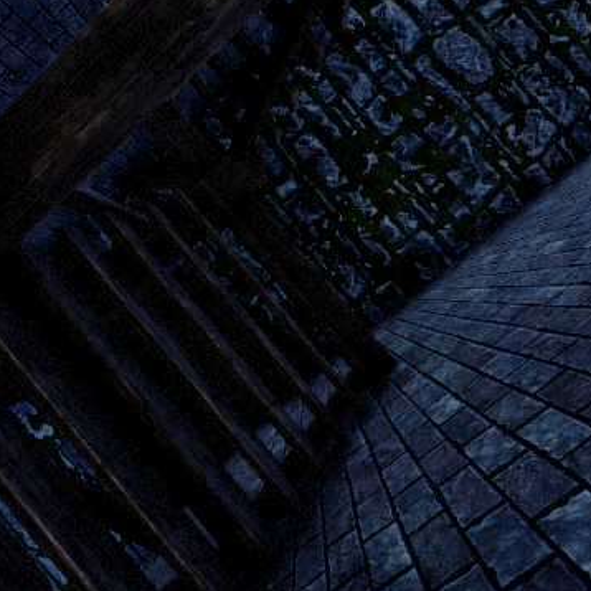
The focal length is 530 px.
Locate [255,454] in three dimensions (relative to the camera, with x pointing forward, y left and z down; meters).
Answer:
(2.89, 0.24, 0.90)

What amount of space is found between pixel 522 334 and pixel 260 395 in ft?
5.02

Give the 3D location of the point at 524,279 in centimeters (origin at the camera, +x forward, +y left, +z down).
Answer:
(414, -165, -9)

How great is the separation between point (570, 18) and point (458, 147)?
208 centimetres

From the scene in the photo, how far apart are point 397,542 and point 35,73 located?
475cm

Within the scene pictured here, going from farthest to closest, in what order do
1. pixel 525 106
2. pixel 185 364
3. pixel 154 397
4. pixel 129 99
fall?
1. pixel 525 106
2. pixel 185 364
3. pixel 154 397
4. pixel 129 99

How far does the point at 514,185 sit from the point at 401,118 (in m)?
1.76

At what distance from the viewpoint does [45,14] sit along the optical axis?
4.18m

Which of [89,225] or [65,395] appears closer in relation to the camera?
[65,395]

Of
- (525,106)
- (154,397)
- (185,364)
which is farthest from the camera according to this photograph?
(525,106)

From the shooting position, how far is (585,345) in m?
2.45

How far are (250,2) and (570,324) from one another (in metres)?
2.13

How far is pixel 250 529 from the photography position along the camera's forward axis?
2562mm

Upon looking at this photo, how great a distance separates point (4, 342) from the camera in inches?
87.4

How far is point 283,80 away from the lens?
383cm

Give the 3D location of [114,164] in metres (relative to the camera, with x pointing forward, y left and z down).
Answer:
(7.13, 2.50, -1.77)

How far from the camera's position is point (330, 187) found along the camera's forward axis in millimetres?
7688

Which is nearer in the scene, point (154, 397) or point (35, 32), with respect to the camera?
point (154, 397)

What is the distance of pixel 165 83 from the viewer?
7.72 ft

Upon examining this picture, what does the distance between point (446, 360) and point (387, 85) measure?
17.0ft

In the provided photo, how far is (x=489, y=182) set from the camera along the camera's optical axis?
7655 millimetres

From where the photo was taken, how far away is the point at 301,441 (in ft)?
10.7
